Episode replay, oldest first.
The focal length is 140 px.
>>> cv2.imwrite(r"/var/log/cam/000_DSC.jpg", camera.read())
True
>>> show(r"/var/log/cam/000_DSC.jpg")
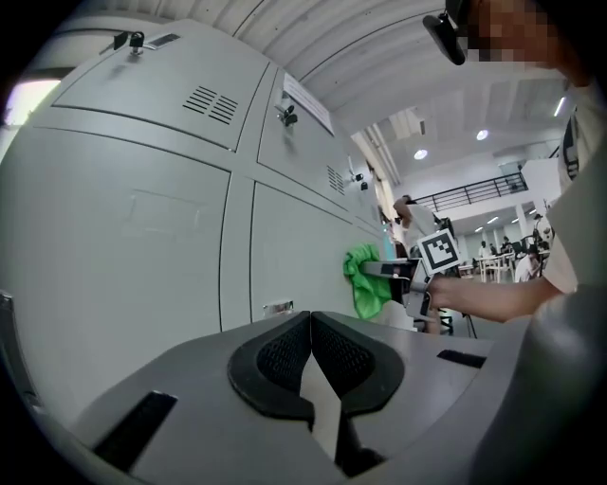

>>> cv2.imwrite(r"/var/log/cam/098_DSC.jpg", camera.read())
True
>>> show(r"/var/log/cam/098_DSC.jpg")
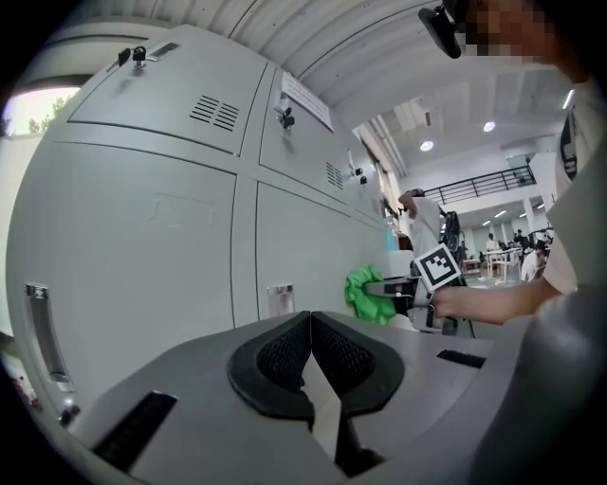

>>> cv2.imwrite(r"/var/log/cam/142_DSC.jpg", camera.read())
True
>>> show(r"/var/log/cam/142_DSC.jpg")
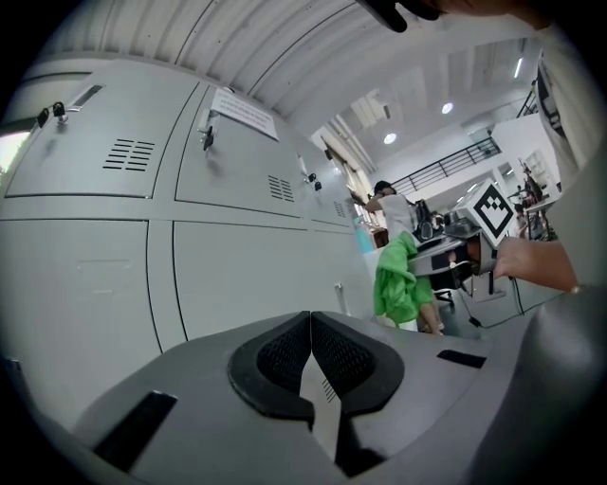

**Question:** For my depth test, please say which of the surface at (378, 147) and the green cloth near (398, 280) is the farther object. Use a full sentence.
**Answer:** Of the surface at (378, 147) and the green cloth near (398, 280), the one sitting further away is the surface at (378, 147).

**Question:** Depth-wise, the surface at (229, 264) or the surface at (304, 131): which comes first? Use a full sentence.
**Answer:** Between the surface at (229, 264) and the surface at (304, 131), the one that comes first in depth is the surface at (229, 264).

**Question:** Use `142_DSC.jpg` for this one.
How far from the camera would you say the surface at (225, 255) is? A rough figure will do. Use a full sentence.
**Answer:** The camera depth at the surface at (225, 255) is 18 centimetres.

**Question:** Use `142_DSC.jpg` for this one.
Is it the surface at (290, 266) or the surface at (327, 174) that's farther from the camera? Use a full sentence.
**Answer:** Of the surface at (290, 266) and the surface at (327, 174), the one farther from the camera is the surface at (327, 174).

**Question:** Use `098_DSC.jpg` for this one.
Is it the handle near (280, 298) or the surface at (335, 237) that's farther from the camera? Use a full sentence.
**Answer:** Of the handle near (280, 298) and the surface at (335, 237), the one with the larger depth is the surface at (335, 237).

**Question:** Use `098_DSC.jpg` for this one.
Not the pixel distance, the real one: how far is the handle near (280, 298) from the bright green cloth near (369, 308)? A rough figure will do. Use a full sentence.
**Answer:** The vector from the handle near (280, 298) to the bright green cloth near (369, 308) has a length of 22 centimetres.

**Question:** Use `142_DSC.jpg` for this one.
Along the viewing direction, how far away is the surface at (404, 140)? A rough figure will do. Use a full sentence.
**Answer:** From where the picture was taken, the surface at (404, 140) is about 395 centimetres away.

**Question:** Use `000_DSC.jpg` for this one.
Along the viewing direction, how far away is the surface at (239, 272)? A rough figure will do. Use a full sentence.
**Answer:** The z-distance from the camera to the surface at (239, 272) is 13 centimetres.

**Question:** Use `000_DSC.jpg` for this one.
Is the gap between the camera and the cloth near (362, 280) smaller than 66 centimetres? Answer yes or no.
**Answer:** Yes

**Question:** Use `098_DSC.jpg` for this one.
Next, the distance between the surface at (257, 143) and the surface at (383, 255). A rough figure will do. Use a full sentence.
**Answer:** The surface at (383, 255) lies at a distance from the surface at (257, 143) of about 56 centimetres.

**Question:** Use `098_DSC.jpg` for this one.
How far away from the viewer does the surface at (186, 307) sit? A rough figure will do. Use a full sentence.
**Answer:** Along the camera's viewing axis, the surface at (186, 307) is 11 centimetres out.

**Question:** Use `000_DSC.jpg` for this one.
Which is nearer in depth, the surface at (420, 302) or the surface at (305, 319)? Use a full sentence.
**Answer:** Of the surface at (420, 302) and the surface at (305, 319), the camera is closer to the surface at (305, 319).

